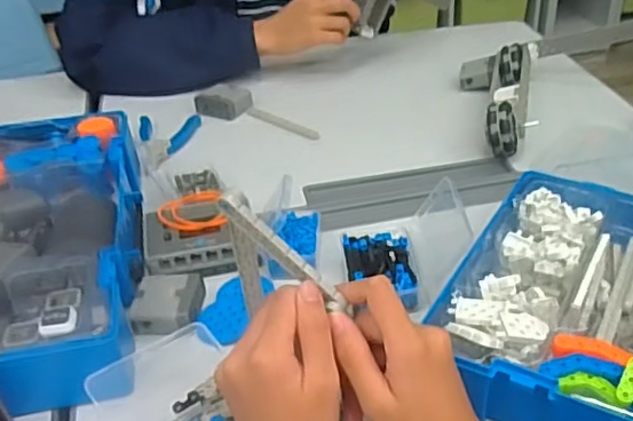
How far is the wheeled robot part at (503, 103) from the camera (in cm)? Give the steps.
Edges: (519, 41), (501, 160)
True size ≈ 15.6 cm
Size in pixels = √((519 - 501)² + (160 - 41)²) = 120 px
Focal length ≈ 670 px
Depth = focal length · true size / size in pixels = 670 · 15.6 / 120 = 87.1 cm
